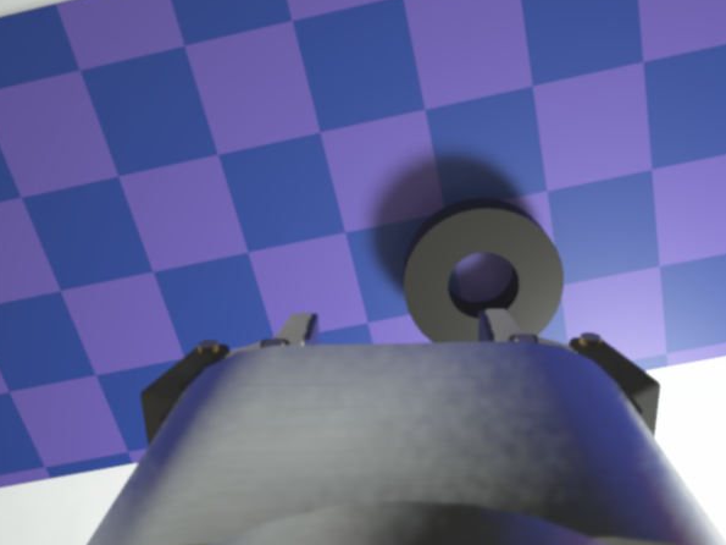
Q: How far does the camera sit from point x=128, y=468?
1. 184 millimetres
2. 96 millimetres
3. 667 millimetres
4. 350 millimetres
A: 4
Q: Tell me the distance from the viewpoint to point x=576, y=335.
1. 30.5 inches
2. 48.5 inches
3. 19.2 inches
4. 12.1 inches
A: 4
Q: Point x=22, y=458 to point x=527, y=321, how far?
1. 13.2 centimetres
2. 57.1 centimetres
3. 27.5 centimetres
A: 3
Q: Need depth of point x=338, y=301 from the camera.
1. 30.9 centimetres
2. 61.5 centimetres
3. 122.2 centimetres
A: 1
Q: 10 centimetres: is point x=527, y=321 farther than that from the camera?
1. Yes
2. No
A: 1
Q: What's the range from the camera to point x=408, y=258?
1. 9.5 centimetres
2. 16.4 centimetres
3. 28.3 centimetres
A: 3
